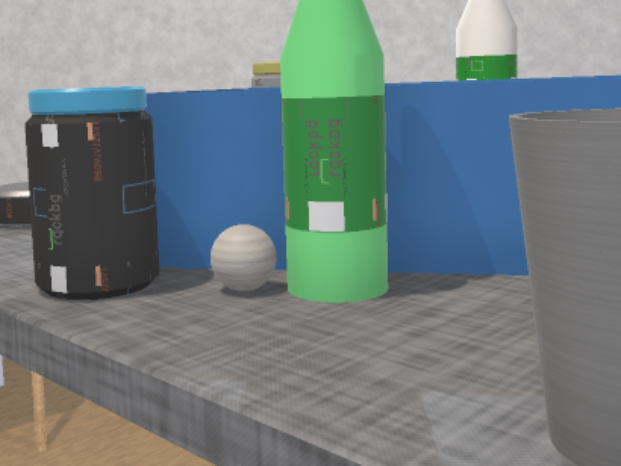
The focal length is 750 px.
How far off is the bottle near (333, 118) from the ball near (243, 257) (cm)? 9.6 centimetres
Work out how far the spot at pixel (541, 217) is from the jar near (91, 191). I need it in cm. 27.1 centimetres
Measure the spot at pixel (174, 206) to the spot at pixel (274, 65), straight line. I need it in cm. 42.7 centimetres
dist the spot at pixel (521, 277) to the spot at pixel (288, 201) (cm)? 15.4 centimetres
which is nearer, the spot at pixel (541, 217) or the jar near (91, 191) the spot at pixel (541, 217)
